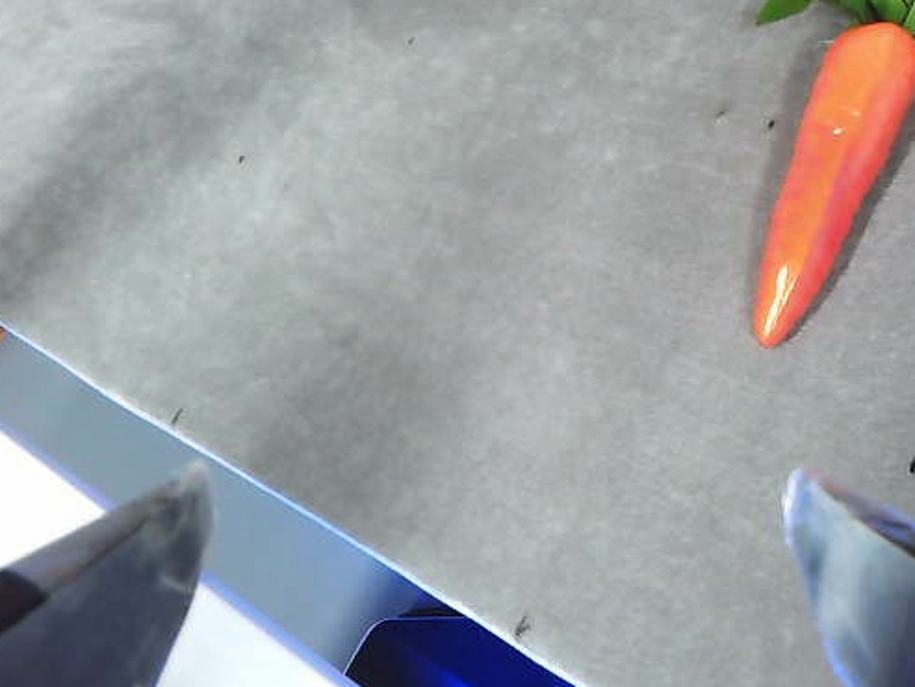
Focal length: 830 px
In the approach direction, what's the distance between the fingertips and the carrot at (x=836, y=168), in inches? 8.7
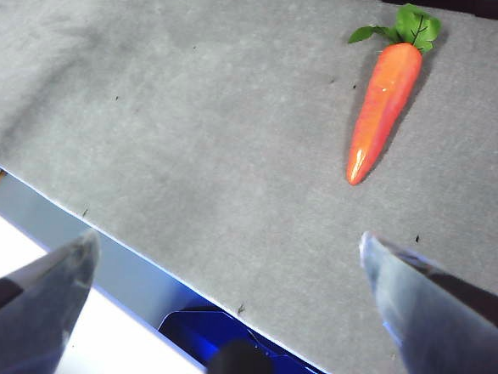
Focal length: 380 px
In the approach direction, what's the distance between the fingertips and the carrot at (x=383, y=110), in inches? 8.9
